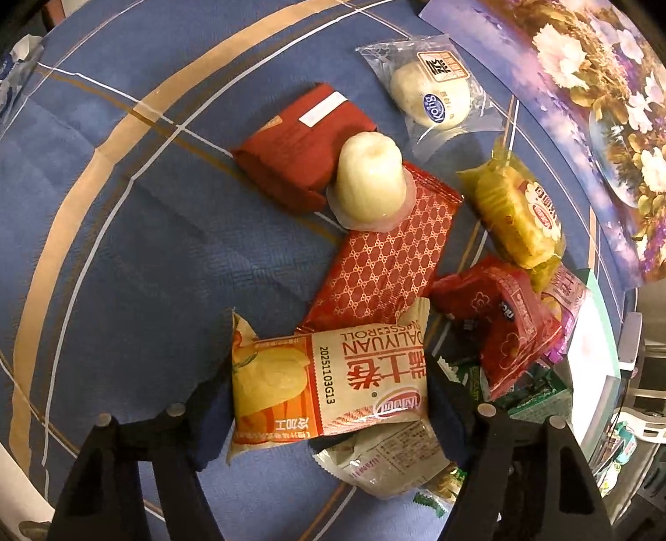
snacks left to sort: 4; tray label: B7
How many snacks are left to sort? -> 4 snacks
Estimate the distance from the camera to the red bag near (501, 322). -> 11 cm.
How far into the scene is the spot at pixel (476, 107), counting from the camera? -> Depth: 14 cm.
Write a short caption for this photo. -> A black gripper reaches toward a pile of wrapped snacks on a blue cloth with tan and white lines.
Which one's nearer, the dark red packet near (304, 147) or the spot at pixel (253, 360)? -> The spot at pixel (253, 360) is closest.
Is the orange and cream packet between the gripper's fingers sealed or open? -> Sealed
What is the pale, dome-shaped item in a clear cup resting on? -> Red snack packets
